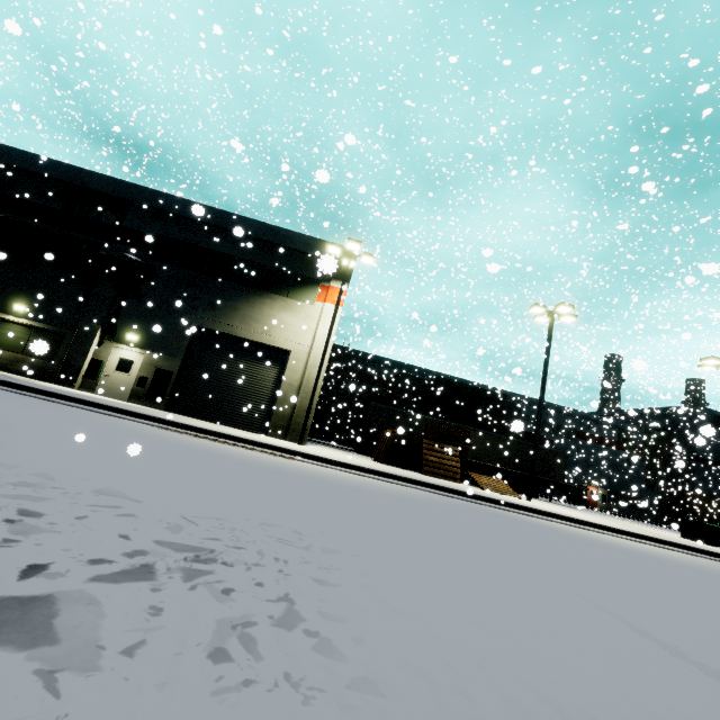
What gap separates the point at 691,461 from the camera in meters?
46.0

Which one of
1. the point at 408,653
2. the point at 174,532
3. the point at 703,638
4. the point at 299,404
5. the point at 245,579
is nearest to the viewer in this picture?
the point at 408,653

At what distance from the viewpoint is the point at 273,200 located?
8.06 m

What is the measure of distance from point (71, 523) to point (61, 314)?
1993cm

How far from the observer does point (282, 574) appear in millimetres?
2420

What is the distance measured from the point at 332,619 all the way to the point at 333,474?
8137 mm

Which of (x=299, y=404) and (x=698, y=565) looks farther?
(x=299, y=404)

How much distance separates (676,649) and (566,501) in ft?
145

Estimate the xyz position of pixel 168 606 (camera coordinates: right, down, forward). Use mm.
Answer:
(-931, 1199, 1748)

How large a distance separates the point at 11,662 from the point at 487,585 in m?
3.32

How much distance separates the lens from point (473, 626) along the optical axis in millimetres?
2369

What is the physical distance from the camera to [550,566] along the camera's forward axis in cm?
485

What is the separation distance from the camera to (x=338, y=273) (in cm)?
1973

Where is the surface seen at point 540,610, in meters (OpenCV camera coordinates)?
(1.51, 2.10, 3.01)

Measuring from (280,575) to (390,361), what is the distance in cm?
3997

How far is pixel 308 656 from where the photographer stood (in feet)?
5.39

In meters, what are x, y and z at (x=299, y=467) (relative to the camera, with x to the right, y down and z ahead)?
(-1.59, 2.85, 9.54)

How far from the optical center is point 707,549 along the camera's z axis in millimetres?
13156

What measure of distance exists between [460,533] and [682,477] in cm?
5931

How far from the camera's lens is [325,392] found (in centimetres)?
4056

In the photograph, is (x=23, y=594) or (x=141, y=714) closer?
(x=141, y=714)

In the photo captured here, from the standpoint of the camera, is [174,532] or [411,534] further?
[411,534]

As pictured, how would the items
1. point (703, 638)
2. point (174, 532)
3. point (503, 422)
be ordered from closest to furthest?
point (174, 532) → point (703, 638) → point (503, 422)
